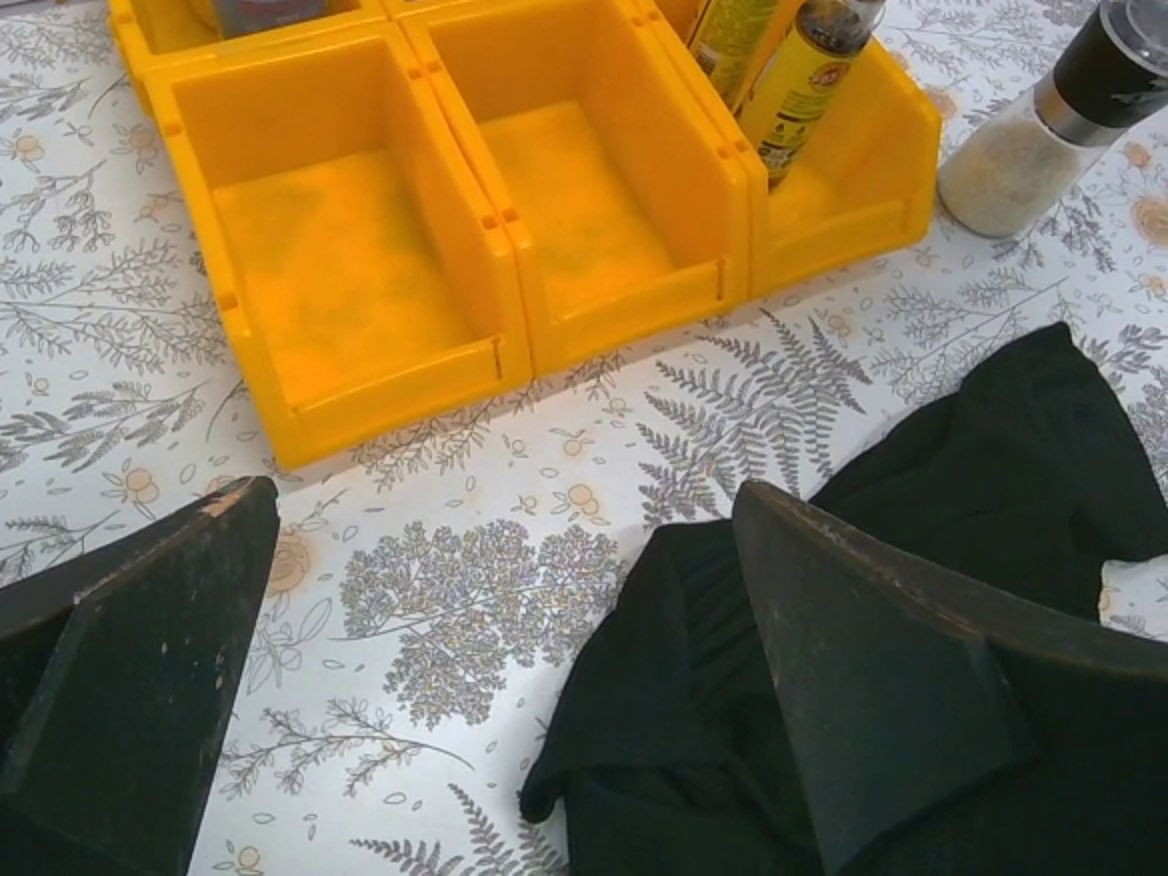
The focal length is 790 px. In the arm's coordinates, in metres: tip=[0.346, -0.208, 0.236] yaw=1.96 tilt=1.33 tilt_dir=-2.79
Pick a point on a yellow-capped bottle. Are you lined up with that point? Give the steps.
Yellow-capped bottle: at (801, 81)
Where the gripper would land, going straight down: (434, 656)
Gap right in the image ≈ 0.159 m
Gap up in the image ≈ 0.262 m
Image right, in the arm's axes = (cos(yaw), sin(yaw)) = (cos(1.96), sin(1.96)) = (-0.379, 0.925)
Image up, in the arm's axes = (-sin(yaw), cos(yaw)) = (-0.925, -0.379)
Move = gap right × image right + gap up × image up = 0.159 × (-0.379, 0.925) + 0.262 × (-0.925, -0.379) = (-0.303, 0.048) m
Target = tip + move = (0.346, -0.208) + (-0.303, 0.048) = (0.043, -0.160) m
Length of the move = √((-0.303)² + 0.048²) = 0.307 m
Lined up (within 0.02 m)? 0.307 ≥ 0.02, so no
